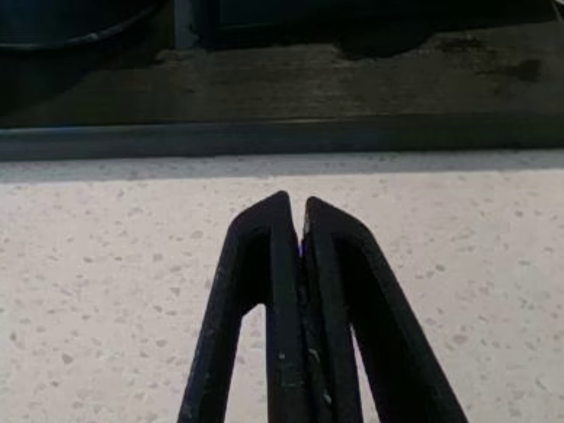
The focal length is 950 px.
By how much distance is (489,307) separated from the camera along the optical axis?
32.0 centimetres

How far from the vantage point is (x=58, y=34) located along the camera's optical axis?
436mm

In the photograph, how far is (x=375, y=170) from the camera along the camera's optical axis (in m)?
0.376

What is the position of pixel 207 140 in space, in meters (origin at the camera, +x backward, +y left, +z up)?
(-0.378, 0.031, 0.028)

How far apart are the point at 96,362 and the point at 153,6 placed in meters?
0.221

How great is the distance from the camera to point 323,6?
453mm

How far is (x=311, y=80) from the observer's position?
0.419 metres

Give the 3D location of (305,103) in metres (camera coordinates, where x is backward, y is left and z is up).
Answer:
(-0.405, -0.009, 0.045)

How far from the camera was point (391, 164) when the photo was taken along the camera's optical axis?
1.244 feet

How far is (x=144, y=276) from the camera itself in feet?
1.083

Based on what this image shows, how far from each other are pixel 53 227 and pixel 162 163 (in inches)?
2.16

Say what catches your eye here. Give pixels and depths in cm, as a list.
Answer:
- black tray (185, 106): 40.4 cm

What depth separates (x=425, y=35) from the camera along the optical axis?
0.447 meters
